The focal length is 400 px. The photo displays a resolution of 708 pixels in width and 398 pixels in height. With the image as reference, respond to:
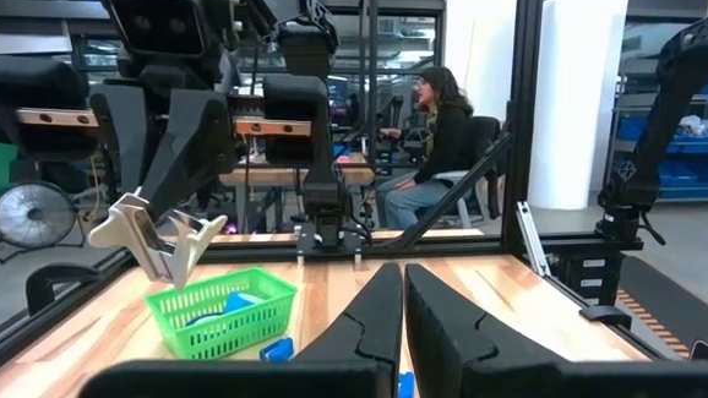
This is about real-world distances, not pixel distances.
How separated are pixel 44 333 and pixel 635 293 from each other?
9.730ft

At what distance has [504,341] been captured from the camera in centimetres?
6.3

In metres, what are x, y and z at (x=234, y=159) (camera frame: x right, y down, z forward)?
(-0.076, -0.025, 0.258)

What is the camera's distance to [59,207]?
130.56 inches

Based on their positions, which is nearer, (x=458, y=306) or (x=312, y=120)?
(x=458, y=306)

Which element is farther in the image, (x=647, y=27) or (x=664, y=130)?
(x=647, y=27)

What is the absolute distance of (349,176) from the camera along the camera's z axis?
1941 mm

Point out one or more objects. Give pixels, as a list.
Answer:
- table [451,273]

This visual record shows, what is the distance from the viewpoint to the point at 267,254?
752 mm

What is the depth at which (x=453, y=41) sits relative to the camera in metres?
4.877

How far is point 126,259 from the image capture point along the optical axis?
0.720 m

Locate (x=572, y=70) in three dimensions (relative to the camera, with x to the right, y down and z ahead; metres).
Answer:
(2.277, -1.337, 4.063)

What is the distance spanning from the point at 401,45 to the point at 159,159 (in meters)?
5.255

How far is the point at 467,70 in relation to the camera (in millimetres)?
4909

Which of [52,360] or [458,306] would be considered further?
[52,360]

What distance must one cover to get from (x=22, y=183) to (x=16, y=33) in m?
2.731

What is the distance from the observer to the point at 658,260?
2985mm

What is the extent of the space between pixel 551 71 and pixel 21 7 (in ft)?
19.657
